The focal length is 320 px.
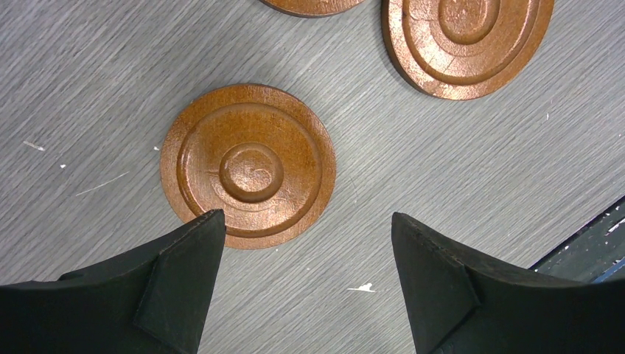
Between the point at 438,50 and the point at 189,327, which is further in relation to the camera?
the point at 438,50

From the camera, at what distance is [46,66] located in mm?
174

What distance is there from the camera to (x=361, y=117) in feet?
0.701

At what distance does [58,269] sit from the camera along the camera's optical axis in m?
0.214

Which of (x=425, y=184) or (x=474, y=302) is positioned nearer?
(x=474, y=302)

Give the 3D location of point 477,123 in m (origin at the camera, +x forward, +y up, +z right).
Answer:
(0.230, 0.040, 0.120)

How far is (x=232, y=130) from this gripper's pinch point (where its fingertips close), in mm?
80

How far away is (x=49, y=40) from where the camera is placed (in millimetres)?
170

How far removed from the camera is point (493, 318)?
66 mm

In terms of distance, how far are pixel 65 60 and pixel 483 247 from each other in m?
0.323

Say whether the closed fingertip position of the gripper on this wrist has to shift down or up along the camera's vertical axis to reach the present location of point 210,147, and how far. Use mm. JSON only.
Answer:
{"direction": "up", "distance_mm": 37}

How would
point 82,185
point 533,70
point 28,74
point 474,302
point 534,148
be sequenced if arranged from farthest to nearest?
point 534,148 > point 533,70 > point 82,185 > point 28,74 > point 474,302

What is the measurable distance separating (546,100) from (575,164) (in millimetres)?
66

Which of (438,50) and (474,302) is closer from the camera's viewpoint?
(474,302)

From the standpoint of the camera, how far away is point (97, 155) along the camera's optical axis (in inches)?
7.62

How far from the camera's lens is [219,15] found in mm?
180

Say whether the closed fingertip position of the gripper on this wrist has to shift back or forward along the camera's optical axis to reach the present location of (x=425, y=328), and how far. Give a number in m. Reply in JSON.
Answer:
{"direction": "back", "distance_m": 0.045}

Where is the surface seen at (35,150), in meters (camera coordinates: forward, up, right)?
(0.187, 0.017, -0.164)

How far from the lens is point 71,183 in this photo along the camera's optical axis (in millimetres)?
196

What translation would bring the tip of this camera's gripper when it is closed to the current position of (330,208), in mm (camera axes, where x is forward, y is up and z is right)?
(84, -4, 16)

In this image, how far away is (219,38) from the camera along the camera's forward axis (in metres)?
0.184

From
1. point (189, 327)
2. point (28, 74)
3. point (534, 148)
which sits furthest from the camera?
point (534, 148)

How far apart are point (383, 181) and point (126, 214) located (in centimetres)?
17.8

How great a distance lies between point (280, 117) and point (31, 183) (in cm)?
15.8

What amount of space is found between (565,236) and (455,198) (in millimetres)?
125

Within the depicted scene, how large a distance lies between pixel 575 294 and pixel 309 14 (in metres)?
0.179

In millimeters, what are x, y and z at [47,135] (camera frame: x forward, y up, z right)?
(185, 26, -156)
